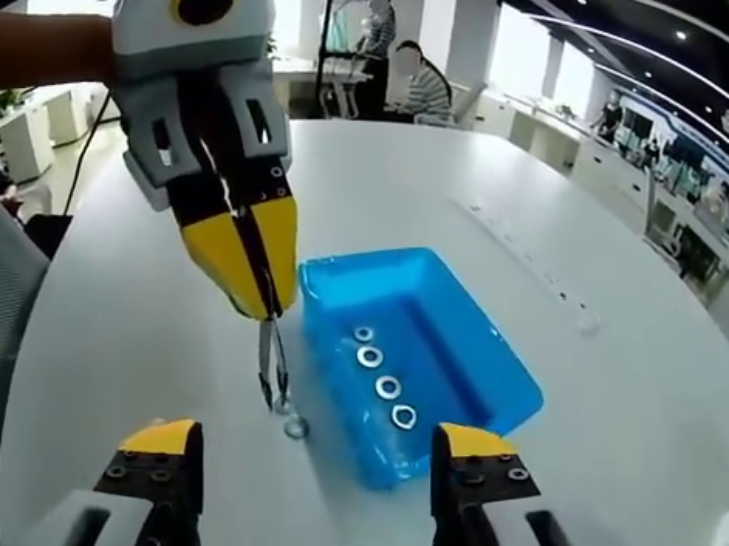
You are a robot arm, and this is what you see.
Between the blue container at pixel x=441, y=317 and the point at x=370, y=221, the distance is 0.178 m.
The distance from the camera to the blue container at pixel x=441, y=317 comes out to 0.271 m.
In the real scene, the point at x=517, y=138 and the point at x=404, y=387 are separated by 3.163 m, point to point.
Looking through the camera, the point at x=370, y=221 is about 0.406 m away.
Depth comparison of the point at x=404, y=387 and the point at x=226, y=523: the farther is the point at x=404, y=387.
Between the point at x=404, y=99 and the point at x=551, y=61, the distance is 3.860 m.
